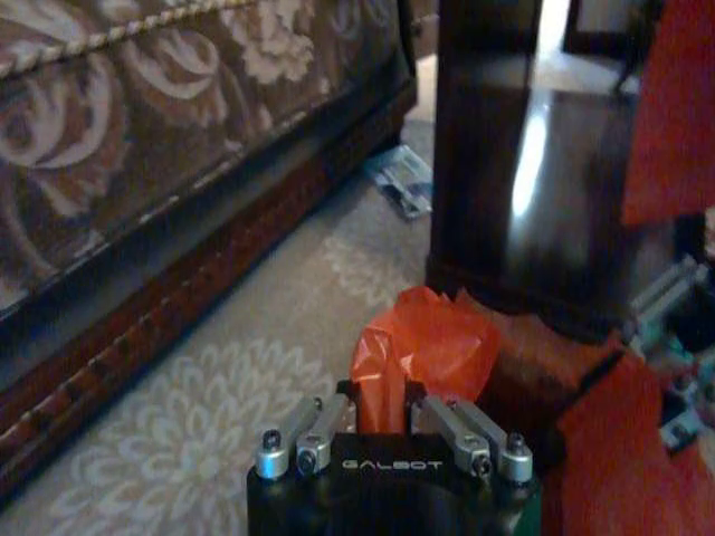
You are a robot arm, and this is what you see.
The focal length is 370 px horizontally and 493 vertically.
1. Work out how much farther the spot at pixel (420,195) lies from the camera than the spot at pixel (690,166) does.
62.7cm, approximately.
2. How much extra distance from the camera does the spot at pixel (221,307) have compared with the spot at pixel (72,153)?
Looks like 41.1cm.
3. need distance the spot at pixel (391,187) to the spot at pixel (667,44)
~77.6cm
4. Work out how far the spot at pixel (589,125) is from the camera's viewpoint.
The depth is 54.2cm.
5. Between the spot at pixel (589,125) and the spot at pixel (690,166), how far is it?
It comes to 13.0cm.
